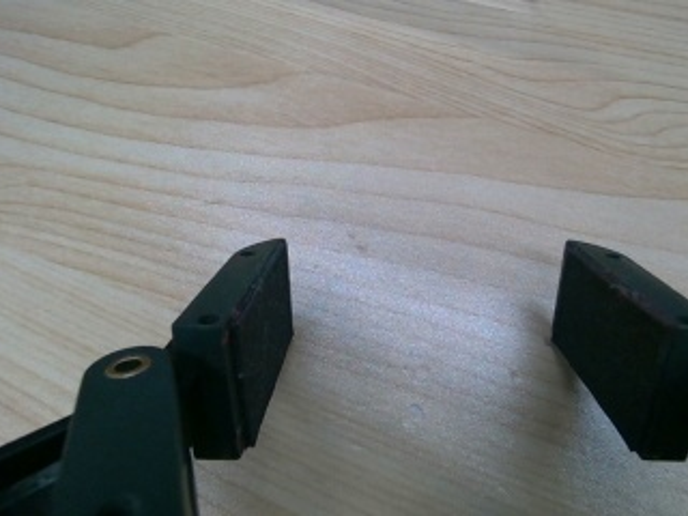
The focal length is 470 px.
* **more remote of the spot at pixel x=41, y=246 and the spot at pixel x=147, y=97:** The spot at pixel x=147, y=97
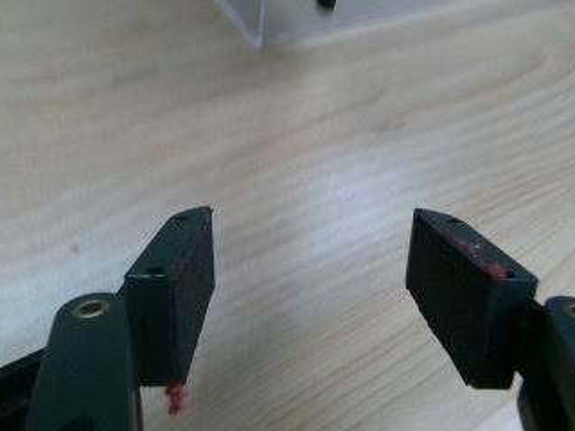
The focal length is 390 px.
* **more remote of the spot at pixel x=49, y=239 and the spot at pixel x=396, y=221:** The spot at pixel x=396, y=221
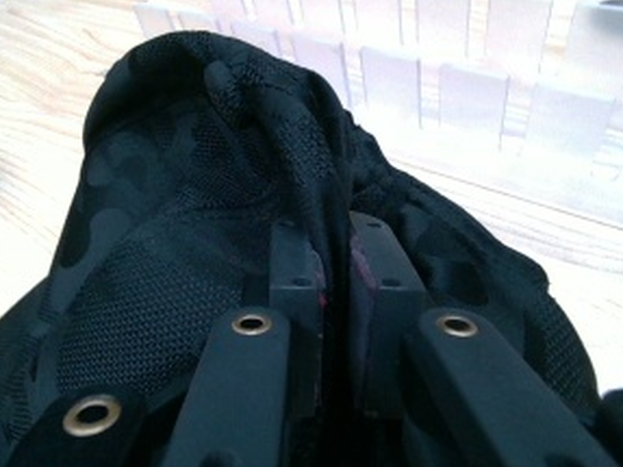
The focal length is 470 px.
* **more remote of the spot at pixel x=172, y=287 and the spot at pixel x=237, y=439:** The spot at pixel x=172, y=287
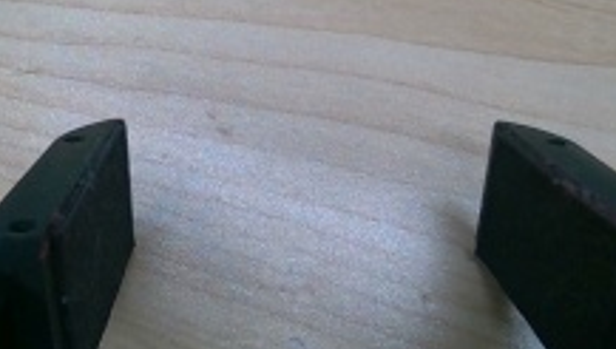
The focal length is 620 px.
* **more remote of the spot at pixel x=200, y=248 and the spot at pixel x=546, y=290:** The spot at pixel x=200, y=248
